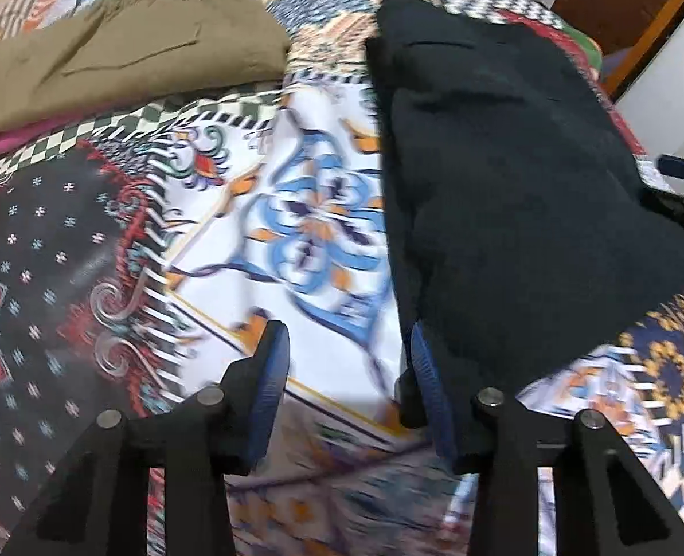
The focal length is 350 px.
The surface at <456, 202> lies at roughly 13.4 centimetres from the camera.
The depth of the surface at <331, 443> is 11.6 centimetres.
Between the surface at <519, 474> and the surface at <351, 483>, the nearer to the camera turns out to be the surface at <519, 474>.
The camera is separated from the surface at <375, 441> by 11.4 centimetres.
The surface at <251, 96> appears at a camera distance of 22.2 centimetres.
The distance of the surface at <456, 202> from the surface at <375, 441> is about 9.6 centimetres.
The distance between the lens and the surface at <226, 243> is 17.5 centimetres.
